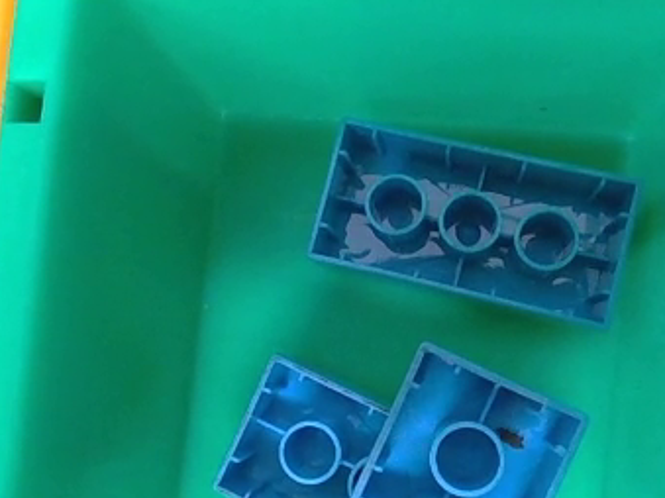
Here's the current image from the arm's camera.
The distance between the lens and the green bin at column 132, row 208 is 5.8 in.
The distance between the lens and point column 38, row 461 is 4.7 in.
The distance between the lens and point column 97, row 355 is 5.4 in.
The distance between the lens and point column 434, row 269 is 6.6 in.
The distance between the lens and point column 446, row 83 is 6.5 in.
